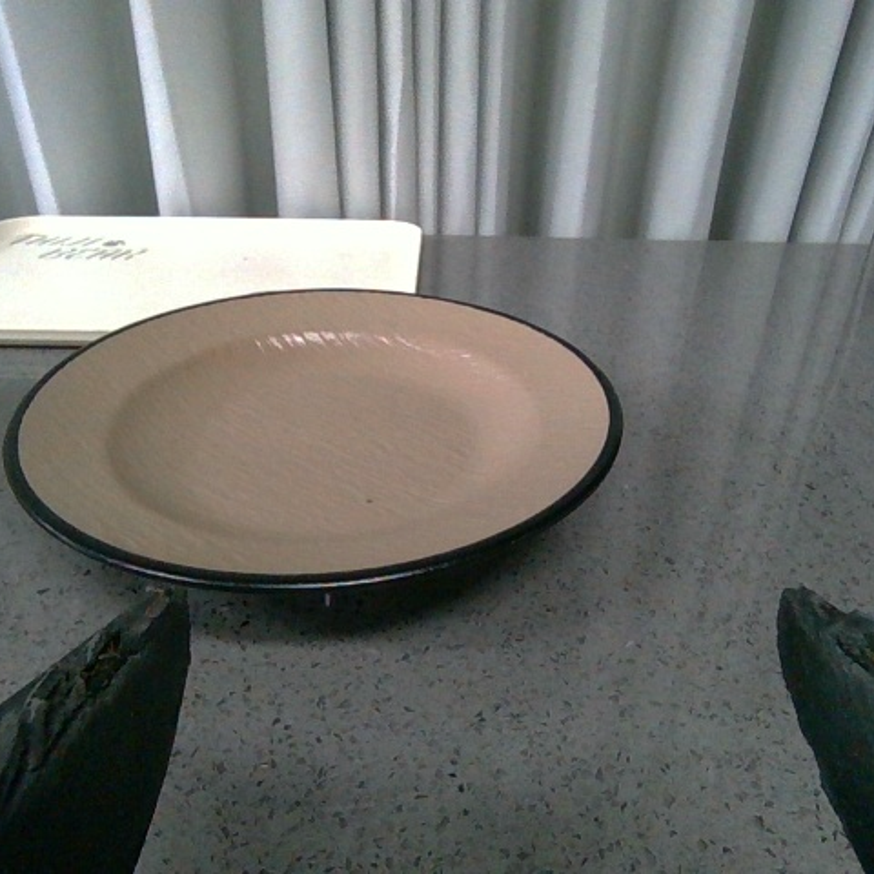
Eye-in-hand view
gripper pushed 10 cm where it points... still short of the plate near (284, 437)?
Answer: Yep.
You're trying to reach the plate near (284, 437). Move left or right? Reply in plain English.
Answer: The plate near (284, 437) is positioned to the gripper's left.
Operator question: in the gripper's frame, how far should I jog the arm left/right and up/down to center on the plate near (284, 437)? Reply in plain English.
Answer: To center the plate near (284, 437) on the tool axis, the gripper moves 6.2 cm left and 8.4 cm down.
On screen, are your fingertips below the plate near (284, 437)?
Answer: Yep.
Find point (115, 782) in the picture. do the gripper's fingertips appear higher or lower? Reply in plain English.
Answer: The gripper's fingertips are higher in the picture.
